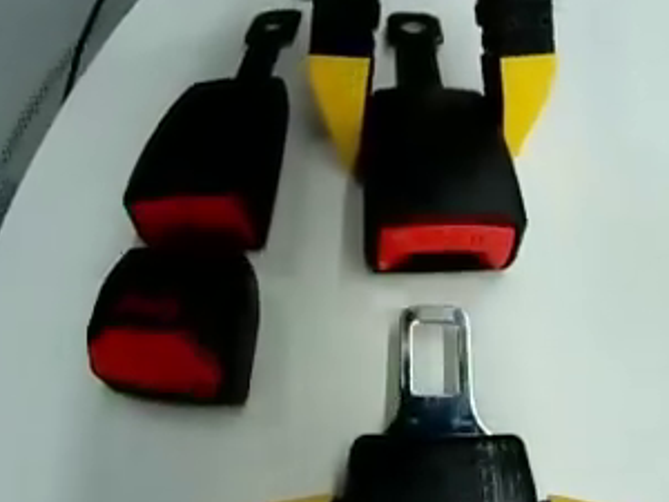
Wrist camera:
How far off is point (440, 14) from whoever took this picture in cm? approximately 24.9cm
I'd like to know the distance between point (311, 137) and point (440, 14). Answer in cm. approximately 12.1cm
Determine the distance from point (70, 41) to point (154, 335). Answer in cm. approximately 27.0cm
How far is point (667, 99) from me, looking through this camera in cm? approximately 20.6cm
